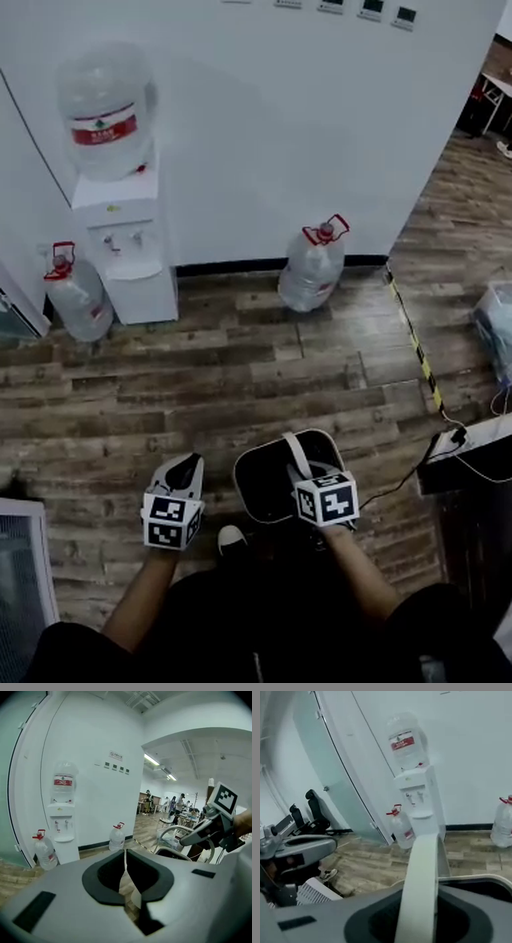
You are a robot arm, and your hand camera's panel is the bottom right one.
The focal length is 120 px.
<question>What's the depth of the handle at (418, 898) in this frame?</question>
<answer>6.5 cm</answer>
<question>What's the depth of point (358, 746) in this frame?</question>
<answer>121.4 cm</answer>
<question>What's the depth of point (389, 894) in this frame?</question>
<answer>7.7 cm</answer>
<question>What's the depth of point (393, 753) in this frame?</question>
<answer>91.3 cm</answer>
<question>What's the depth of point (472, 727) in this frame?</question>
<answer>62.4 cm</answer>
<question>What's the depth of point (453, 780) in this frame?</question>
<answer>93.6 cm</answer>
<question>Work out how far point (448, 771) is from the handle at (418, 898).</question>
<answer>110.9 cm</answer>
